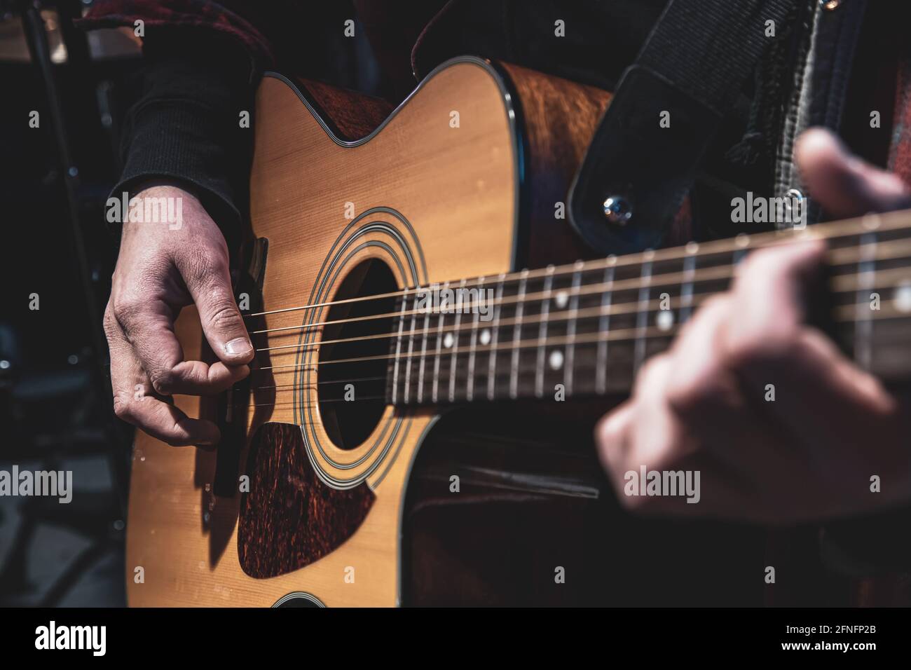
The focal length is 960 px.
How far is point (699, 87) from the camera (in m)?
0.441
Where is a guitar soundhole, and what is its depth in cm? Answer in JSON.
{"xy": [360, 345], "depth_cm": 51.0}
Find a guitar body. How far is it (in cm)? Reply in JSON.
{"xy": [336, 250], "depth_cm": 53.1}
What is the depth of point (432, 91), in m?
0.476
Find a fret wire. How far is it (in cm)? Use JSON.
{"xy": [604, 329], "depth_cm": 37.3}
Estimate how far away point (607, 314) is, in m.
0.373
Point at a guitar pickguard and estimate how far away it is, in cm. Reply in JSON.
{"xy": [292, 507], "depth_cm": 52.3}
